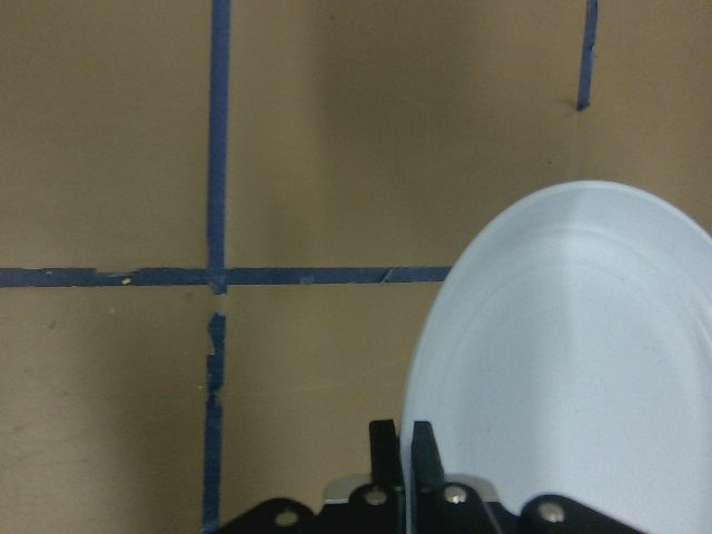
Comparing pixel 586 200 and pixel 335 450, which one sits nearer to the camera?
pixel 586 200

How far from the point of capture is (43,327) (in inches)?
10.99

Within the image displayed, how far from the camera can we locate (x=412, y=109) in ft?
1.071

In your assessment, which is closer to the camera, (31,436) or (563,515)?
(563,515)

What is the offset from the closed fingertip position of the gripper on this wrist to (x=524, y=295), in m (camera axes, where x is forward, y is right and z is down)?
(0.033, 0.050, -0.048)

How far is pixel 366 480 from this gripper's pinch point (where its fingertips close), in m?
0.038

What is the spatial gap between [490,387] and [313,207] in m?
0.168

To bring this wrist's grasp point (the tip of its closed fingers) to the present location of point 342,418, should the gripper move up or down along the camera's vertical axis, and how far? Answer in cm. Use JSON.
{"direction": "down", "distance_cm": 4.1}

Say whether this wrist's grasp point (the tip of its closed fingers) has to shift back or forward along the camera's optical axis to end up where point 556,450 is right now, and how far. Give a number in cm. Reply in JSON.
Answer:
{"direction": "forward", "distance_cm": 3.6}

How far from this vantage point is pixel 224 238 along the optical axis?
302 millimetres

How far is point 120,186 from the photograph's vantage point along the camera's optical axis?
28.1cm

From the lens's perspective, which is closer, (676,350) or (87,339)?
(676,350)

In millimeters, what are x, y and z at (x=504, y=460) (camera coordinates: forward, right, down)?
(192, 54, 71)

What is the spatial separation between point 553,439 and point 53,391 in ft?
0.848

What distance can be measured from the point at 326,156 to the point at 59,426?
217 mm

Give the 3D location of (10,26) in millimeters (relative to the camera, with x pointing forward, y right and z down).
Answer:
(256, -174, -122)

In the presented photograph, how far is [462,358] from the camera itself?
0.609ft

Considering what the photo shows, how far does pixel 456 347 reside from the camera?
18.5cm

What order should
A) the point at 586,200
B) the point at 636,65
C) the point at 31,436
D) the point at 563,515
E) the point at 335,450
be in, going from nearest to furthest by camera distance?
1. the point at 563,515
2. the point at 586,200
3. the point at 31,436
4. the point at 335,450
5. the point at 636,65

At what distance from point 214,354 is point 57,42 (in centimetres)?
18.6

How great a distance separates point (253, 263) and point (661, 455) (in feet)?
0.740

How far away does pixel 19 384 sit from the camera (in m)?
0.279

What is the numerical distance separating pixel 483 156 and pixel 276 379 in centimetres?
19.9

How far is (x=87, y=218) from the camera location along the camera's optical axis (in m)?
0.279

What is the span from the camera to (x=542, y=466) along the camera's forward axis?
195mm

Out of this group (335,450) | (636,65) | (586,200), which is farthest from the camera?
(636,65)

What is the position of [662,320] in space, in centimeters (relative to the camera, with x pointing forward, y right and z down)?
(21.0, 12.4, 2.1)
